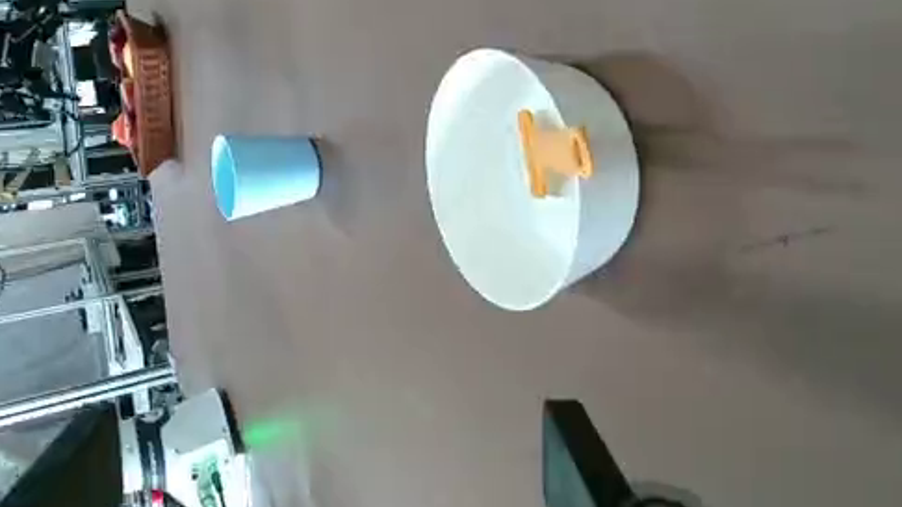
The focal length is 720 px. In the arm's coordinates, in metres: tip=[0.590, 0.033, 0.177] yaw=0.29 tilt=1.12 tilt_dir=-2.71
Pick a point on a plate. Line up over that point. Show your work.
Plate: pixel (528, 179)
Where the gripper would land: (851, 260)
Gap right in the image ≈ -0.145 m
Gap up in the image ≈ -0.007 m, after correcting for the viewing angle (in raw pixels, the point is above the landing spot)
Image right, in the arm's axes = (cos(yaw), sin(yaw)) = (cos(0.29), sin(0.29)) = (0.958, 0.286)
Image up, in the arm's axes = (-sin(yaw), cos(yaw)) = (-0.286, 0.958)
Move = gap right * image right + gap up * image up = -0.145 * (0.958, 0.286) + (-0.007) * (-0.286, 0.958) = (-0.137, -0.048) m
Target = tip + move = (0.590, 0.033) + (-0.137, -0.048) = (0.453, -0.015) m
Distance to move = sqrt((-0.137)^2 + (-0.048)^2) = 0.145 m
Lined up to begin with (within 0.02 m)? 0.145 >= 0.02, so no
